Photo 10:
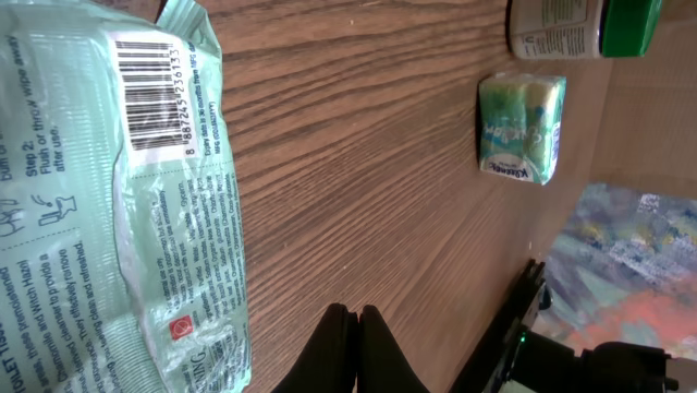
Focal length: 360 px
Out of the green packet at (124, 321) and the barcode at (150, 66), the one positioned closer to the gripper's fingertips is the green packet.
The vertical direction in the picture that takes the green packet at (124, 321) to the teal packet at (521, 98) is up.
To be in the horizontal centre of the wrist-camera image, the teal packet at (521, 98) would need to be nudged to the left.
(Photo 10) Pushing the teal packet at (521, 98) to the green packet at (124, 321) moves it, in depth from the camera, closer
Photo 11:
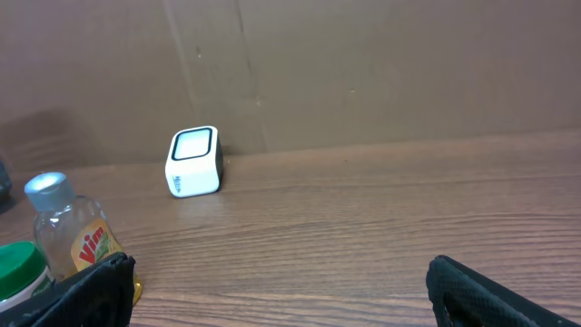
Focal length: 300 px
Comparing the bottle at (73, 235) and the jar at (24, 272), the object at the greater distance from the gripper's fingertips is the jar.
